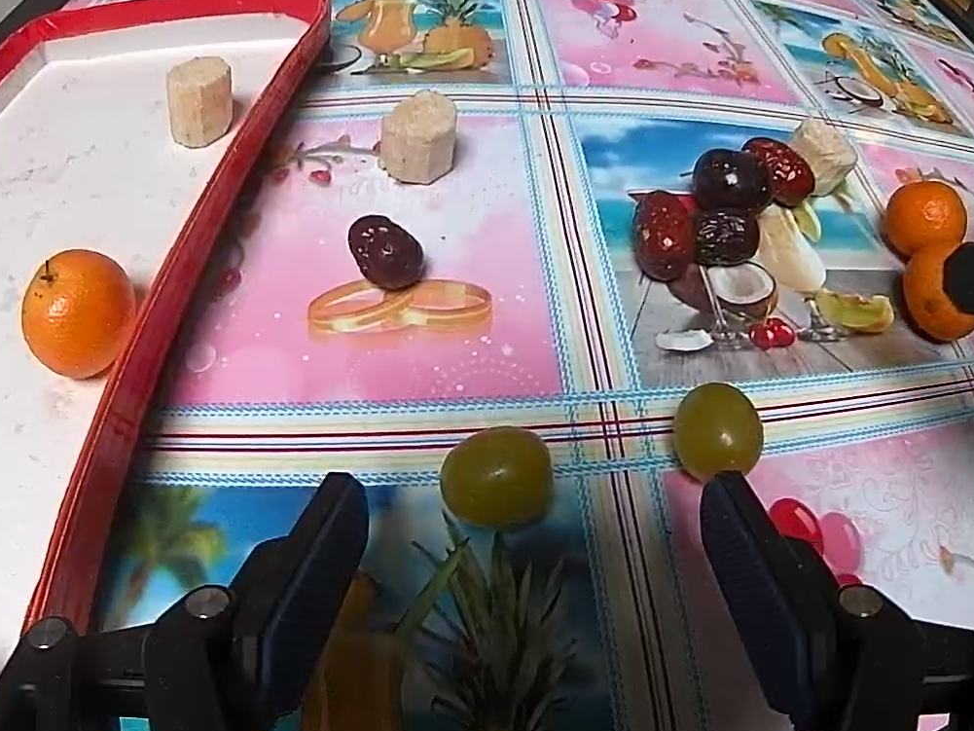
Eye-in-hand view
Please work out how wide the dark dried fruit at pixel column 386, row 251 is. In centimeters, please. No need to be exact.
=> About 2 cm.
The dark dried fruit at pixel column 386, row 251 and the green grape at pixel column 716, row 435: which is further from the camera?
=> The dark dried fruit.
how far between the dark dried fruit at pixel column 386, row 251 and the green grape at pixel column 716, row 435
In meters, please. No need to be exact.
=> About 0.10 m.
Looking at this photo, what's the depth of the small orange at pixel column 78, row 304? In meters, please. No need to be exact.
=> About 0.13 m.
